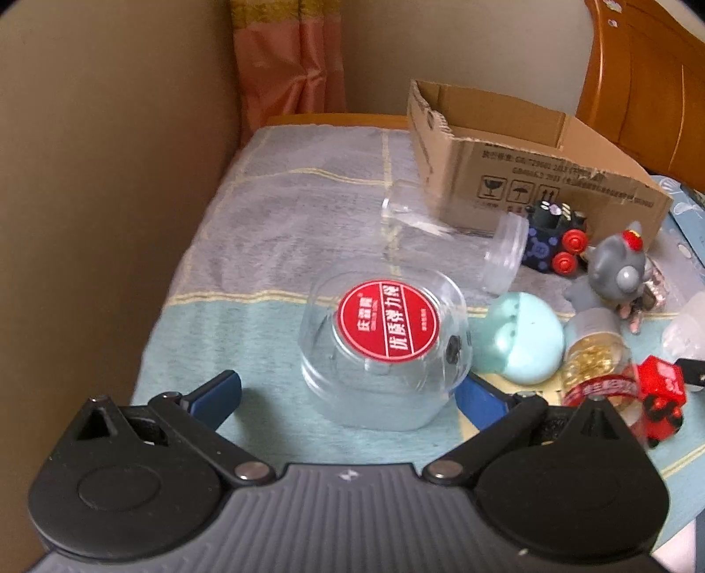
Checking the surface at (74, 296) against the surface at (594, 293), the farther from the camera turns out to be the surface at (74, 296).
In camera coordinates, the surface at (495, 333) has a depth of 0.16 metres.
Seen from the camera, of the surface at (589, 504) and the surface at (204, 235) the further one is the surface at (204, 235).
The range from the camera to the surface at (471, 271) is 0.21 metres.
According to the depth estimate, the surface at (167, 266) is 0.51 metres from the camera.
